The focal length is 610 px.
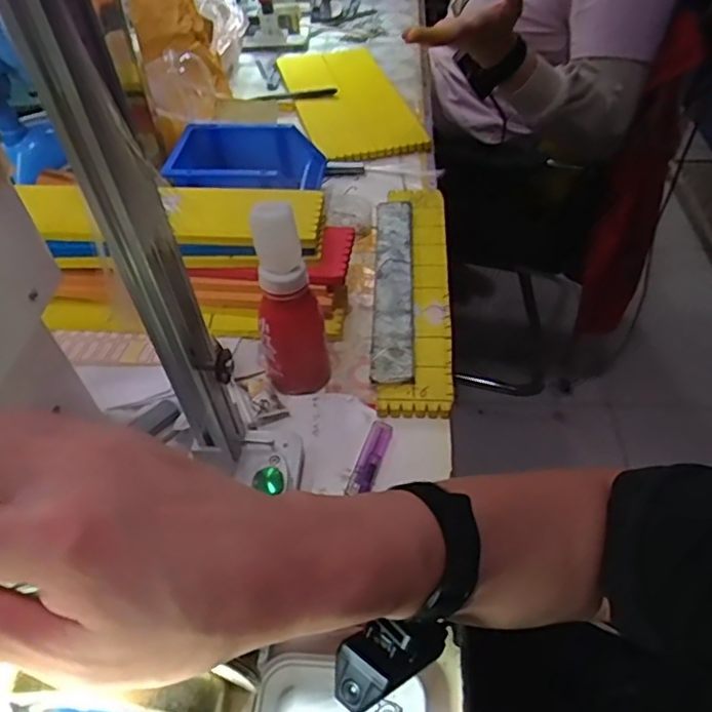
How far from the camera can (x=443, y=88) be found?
3.303 ft

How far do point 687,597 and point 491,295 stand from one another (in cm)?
126.3

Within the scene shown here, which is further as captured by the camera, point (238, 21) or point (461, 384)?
point (461, 384)

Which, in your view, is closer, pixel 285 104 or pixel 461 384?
pixel 285 104

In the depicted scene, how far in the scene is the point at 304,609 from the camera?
0.794ft

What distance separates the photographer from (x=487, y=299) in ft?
5.074

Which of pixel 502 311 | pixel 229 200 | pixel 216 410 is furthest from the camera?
pixel 502 311

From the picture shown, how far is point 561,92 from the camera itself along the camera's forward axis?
816mm

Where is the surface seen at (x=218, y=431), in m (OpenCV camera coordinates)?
(-0.104, 0.057, 0.457)

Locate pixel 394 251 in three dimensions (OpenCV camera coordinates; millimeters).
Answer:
(43, -116, 674)

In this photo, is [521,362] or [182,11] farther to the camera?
[521,362]

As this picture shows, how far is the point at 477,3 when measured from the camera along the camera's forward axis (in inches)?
37.79

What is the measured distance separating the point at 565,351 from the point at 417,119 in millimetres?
909

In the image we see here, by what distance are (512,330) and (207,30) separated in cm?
99.3

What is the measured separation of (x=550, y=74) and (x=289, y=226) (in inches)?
21.06

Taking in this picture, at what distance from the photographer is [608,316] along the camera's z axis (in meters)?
1.411

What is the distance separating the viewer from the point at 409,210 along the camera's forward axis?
728mm

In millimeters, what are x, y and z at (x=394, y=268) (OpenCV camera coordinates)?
(42, -95, 658)

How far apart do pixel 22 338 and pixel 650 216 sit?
0.969 metres

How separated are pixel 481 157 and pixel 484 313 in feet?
1.865

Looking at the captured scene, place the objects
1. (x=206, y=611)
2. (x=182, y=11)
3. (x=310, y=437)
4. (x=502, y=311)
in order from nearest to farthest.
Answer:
(x=206, y=611) → (x=310, y=437) → (x=182, y=11) → (x=502, y=311)

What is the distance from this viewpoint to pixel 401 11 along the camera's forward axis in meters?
1.188

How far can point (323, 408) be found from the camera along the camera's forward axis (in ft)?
1.833
